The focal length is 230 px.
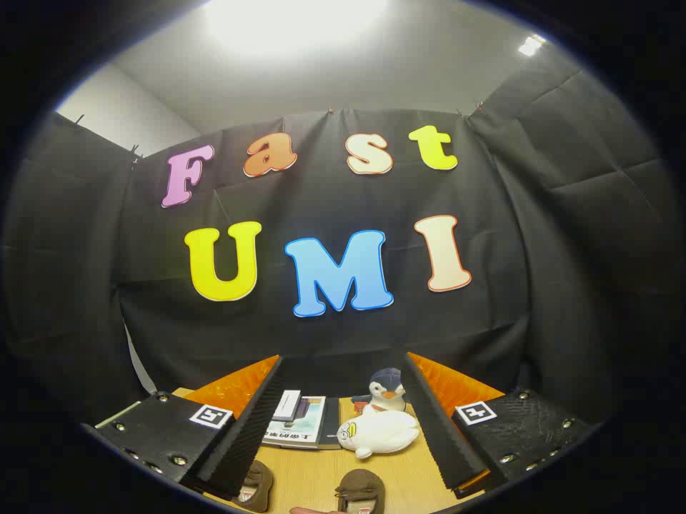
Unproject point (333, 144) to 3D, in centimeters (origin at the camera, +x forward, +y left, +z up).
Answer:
(93.0, 4.3, 57.2)

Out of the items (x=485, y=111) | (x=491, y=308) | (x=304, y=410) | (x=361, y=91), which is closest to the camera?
(x=304, y=410)

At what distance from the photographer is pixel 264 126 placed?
963mm

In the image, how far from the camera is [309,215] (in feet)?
2.81

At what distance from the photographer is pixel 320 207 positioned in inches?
33.97

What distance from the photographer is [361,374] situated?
743 mm

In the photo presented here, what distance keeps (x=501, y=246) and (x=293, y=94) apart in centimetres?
241.4

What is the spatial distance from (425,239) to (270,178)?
67.6 cm

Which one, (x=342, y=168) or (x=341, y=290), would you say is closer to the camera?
(x=341, y=290)

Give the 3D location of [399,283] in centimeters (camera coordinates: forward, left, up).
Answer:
(80.0, -19.6, -10.4)

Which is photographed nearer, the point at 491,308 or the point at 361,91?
the point at 491,308

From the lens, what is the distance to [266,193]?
2.879 ft

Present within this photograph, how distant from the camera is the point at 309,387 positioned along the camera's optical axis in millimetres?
740

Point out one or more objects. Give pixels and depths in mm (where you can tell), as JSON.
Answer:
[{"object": "wooden table", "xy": [316, 475]}, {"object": "white plush toy", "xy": [378, 433], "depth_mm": 359}, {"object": "penguin plush", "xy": [388, 390], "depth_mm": 464}]

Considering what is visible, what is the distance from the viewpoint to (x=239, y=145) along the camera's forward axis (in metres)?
0.94

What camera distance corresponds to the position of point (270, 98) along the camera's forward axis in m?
1.85

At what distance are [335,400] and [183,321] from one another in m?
0.70

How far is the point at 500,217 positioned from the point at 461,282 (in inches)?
14.53
